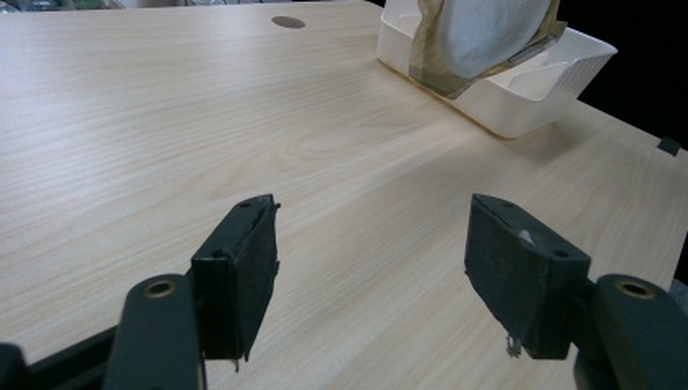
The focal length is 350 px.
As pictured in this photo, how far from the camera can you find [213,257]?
0.069m

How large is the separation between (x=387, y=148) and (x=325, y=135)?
56 mm

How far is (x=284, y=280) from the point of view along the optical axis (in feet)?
0.645

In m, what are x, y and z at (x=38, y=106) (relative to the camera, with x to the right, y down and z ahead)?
(-0.230, -0.067, 0.262)

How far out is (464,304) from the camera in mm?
209

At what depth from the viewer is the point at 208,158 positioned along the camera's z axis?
0.257m

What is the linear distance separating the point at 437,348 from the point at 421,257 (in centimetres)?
6.0

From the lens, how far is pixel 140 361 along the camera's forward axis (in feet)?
0.164

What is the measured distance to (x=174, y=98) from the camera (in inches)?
12.05

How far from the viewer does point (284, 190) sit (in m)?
0.249

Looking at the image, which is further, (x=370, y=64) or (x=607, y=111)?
(x=607, y=111)

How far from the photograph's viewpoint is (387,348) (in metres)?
0.179

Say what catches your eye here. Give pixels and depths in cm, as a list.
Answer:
- tray [520,90]: 34.1 cm

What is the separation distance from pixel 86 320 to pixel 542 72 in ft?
1.272

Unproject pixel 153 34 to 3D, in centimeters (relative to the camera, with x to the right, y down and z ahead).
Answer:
(-21.4, -17.9, 39.1)

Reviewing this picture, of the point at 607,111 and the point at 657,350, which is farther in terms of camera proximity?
the point at 607,111

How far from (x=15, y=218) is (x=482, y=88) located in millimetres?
377
